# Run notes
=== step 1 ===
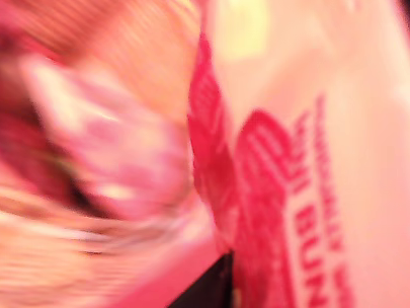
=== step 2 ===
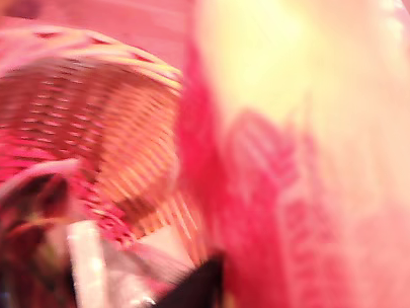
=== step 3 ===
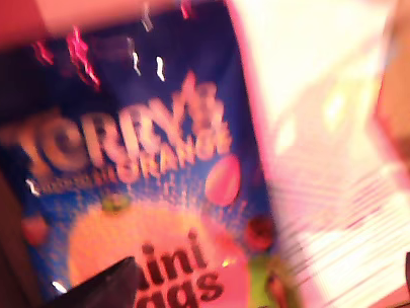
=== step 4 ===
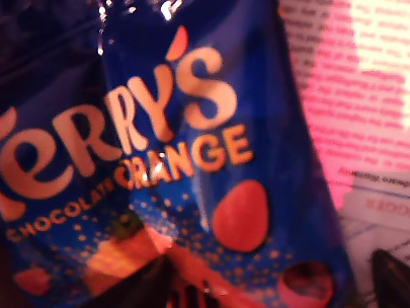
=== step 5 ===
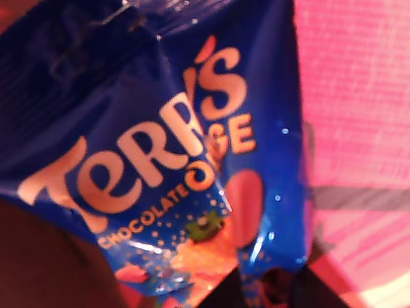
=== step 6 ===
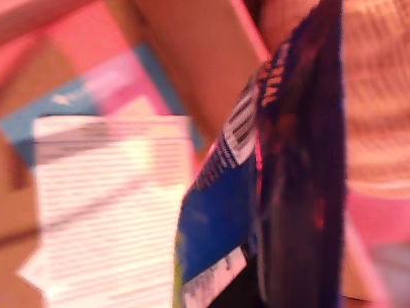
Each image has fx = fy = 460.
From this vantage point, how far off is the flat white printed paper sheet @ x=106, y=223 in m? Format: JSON {"estimate_m": 0.223}
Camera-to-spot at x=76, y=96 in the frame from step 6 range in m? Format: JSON {"estimate_m": 0.217}
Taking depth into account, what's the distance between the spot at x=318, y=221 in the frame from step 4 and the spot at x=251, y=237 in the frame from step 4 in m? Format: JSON {"estimate_m": 0.016}
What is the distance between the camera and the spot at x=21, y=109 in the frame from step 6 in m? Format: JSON {"estimate_m": 0.204}
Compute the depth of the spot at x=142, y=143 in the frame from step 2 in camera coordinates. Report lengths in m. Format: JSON {"estimate_m": 0.305}
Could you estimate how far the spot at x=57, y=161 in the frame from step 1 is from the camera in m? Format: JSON {"estimate_m": 0.242}
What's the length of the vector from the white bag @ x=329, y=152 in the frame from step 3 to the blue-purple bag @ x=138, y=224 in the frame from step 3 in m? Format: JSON {"estimate_m": 0.074}
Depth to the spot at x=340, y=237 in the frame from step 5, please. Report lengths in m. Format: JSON {"estimate_m": 0.171}
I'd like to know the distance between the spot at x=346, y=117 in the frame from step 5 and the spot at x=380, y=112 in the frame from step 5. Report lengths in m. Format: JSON {"estimate_m": 0.011}
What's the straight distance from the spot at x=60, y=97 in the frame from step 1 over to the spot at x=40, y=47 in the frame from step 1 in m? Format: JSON {"estimate_m": 0.117}
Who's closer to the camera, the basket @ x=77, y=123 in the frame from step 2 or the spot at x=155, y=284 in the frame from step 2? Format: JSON {"estimate": "spot at x=155, y=284 in the frame from step 2"}
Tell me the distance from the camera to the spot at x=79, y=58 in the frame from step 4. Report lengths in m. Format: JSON {"estimate_m": 0.109}
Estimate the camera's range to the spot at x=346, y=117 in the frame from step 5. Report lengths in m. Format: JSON {"estimate_m": 0.153}
